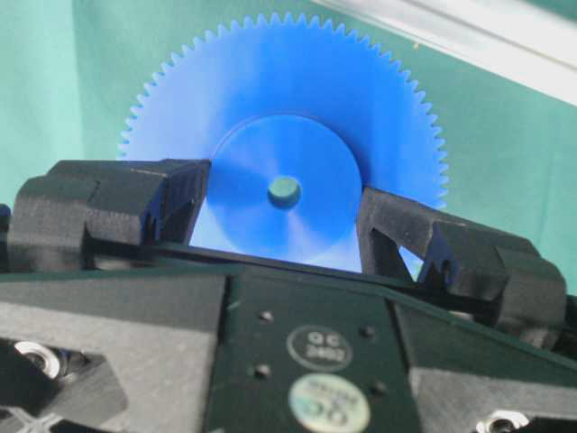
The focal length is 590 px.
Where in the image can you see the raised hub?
(284,171)

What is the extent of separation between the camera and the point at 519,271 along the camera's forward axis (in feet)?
0.385

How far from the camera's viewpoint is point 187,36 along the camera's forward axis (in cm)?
27.6

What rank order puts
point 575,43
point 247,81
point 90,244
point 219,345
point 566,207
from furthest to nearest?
point 566,207, point 575,43, point 247,81, point 90,244, point 219,345

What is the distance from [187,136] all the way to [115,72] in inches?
4.73

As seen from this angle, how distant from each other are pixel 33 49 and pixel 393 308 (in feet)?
0.799

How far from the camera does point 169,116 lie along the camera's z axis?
0.590 ft

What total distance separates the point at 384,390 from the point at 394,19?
0.221 metres

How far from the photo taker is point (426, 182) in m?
0.185

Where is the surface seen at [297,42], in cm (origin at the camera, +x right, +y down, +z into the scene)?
(0.4, -5.4, 17.4)

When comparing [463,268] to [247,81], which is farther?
[247,81]

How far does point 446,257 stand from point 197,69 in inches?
3.77

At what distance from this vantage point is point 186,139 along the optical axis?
0.596ft

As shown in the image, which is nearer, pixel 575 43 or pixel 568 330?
pixel 568 330

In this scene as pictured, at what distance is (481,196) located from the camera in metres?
0.307

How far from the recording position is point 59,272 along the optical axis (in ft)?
0.317

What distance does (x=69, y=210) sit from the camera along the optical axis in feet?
0.367

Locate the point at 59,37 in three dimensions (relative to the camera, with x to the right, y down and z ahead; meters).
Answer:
(-0.106, -0.088, 0.274)
